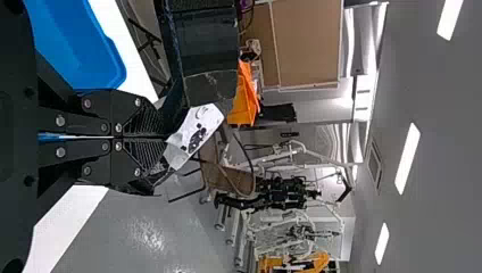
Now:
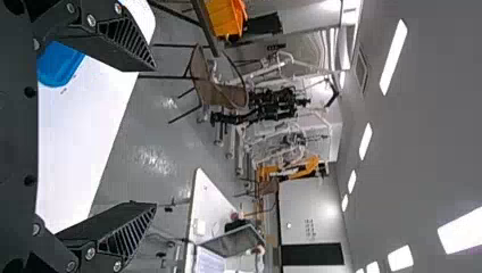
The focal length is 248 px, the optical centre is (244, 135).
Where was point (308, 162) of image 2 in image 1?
[317, 258]
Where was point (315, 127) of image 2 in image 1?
[326, 220]
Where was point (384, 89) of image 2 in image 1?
[400, 187]
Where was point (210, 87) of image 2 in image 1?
[217, 170]
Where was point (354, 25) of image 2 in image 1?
[366, 122]
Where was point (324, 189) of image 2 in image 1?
out of view
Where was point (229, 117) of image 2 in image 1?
[233, 200]
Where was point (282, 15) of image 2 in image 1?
[296, 106]
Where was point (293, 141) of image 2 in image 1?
[301, 234]
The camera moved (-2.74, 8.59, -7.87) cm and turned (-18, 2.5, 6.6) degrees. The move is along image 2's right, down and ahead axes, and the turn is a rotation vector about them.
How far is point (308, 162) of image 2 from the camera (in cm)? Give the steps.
In image 1: (317, 258)
Lens distortion: small
Without the rotation = (317, 258) rotated by (18, -2.5, -6.6) degrees = (307, 163)
Disparity in x = 307 - 308 = -1 px, too small to triangulate
Estimated depth ≈ 621.4 cm
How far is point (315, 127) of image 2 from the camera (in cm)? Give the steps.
In image 1: (326, 220)
Lens distortion: small
Without the rotation = (326, 220) rotated by (18, -2.5, -6.6) degrees = (315, 130)
Disparity in y = 130 - 127 = 3 px, too small to triangulate
Estimated depth ≈ 620.6 cm
